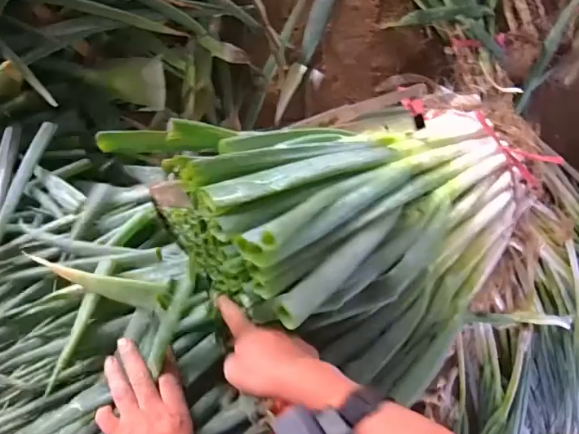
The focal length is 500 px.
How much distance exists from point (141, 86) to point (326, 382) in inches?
24.38

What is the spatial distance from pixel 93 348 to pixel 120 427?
0.345 feet

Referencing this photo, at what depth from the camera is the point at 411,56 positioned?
3.866 ft

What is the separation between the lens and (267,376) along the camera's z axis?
0.432 meters

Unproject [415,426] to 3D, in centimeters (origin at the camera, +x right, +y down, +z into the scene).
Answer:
(9.7, 14.7, 33.8)

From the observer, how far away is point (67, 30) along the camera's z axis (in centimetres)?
71.6

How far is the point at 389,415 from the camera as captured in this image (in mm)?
354

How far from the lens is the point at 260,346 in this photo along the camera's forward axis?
46.0cm

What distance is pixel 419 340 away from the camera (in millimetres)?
604

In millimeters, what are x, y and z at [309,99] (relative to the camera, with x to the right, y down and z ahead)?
(47, -251, 1054)

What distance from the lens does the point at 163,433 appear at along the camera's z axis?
1.397 ft

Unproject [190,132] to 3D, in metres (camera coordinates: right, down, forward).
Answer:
(-0.123, -0.110, 0.629)

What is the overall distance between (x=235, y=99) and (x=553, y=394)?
1.313 meters

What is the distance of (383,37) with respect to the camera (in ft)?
3.685

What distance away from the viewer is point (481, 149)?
2.460 ft
